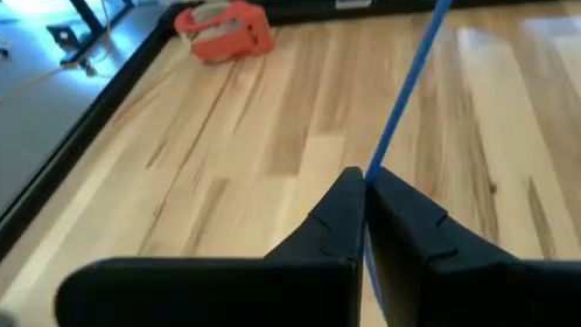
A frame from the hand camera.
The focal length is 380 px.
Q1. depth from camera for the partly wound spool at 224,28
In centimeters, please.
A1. About 48.6 centimeters.

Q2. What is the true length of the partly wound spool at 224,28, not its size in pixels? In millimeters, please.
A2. About 117 millimeters.

